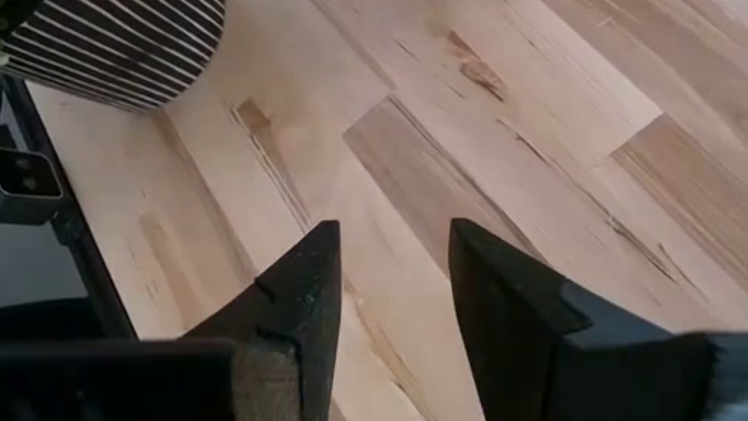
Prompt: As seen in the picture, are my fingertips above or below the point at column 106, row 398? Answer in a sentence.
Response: In the picture, the fingertips are above the point at column 106, row 398.

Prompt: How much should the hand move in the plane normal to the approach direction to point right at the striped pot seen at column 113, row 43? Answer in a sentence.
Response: Move the gripper 143 mm left and 20 mm up.

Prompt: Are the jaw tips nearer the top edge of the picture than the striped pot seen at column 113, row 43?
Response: No.

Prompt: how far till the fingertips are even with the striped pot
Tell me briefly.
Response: Something like 179 mm.

